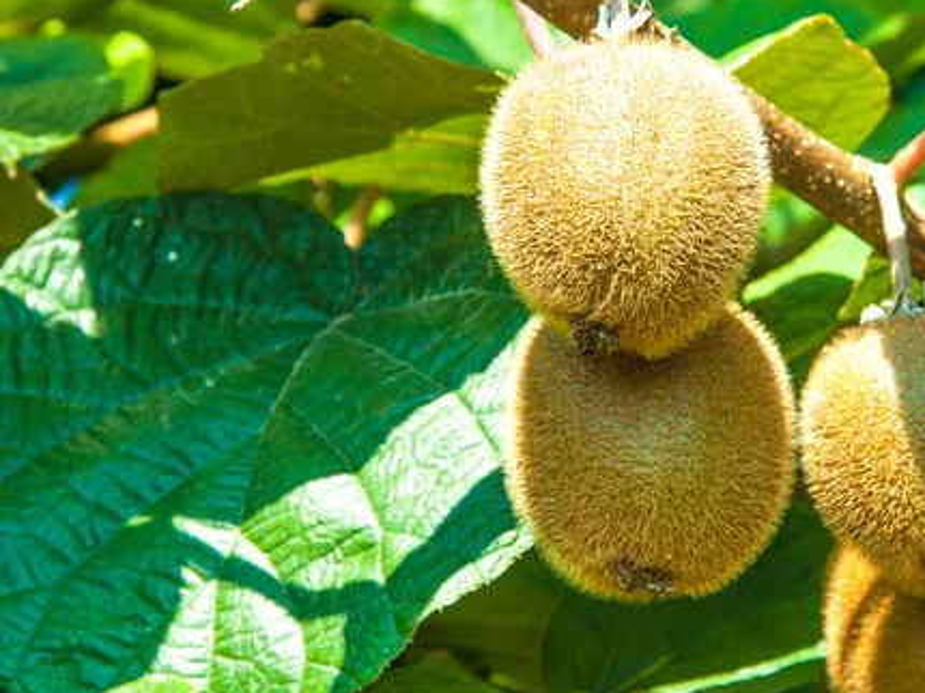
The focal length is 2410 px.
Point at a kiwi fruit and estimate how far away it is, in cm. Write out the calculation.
Pixel: (622, 190)
Edge pixels: (609, 39), (639, 354)
Span in the image = √((639 − 609)² + (354 − 39)²) = 316 px
Actual span ≈ 5.4 cm
Depth = focal length × actual span / span in the image = 2410 × 5.4 / 316 = 41.2 cm
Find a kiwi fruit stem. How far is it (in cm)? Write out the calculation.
Pixel: (898, 255)
Edge pixels: (885, 164), (906, 315)
Span in the image = √((906 − 885)² + (315 − 164)²) = 152 px
Actual span ≈ 2.9 cm
Depth = focal length × actual span / span in the image = 2410 × 2.9 / 152 = 46.0 cm
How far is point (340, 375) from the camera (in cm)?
51.2
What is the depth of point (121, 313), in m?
0.524
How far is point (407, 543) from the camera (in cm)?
46.6
